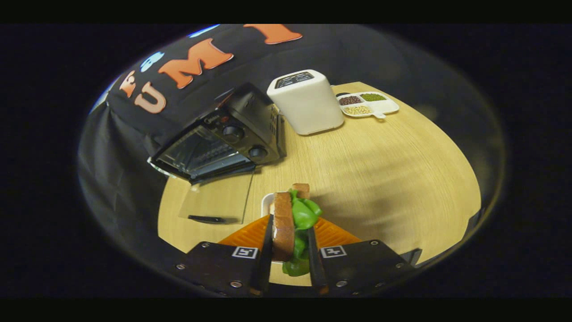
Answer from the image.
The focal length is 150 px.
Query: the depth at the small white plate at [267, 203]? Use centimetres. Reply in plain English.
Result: The small white plate at [267, 203] is at a depth of 22.1 cm.
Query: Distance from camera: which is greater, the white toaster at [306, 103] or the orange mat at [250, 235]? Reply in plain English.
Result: Of the white toaster at [306, 103] and the orange mat at [250, 235], the more remote from the camera is the white toaster.
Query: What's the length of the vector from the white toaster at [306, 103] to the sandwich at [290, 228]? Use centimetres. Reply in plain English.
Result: Measured point to point, the white toaster at [306, 103] and the sandwich at [290, 228] are 24.5 cm apart.
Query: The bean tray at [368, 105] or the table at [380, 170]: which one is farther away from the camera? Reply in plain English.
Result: Depth comparison of the bean tray at [368, 105] and the table at [380, 170]: the farther is the bean tray.
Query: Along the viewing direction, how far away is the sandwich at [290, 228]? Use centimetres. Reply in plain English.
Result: The z-distance from the camera to the sandwich at [290, 228] is 10.7 cm.
